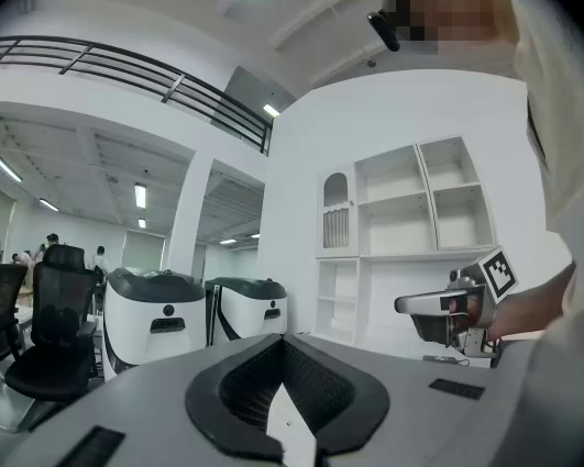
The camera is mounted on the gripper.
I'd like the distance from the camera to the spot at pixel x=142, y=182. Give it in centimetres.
225.6 cm

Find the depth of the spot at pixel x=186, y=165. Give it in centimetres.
217.4 cm

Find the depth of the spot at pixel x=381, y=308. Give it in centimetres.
94.4 cm

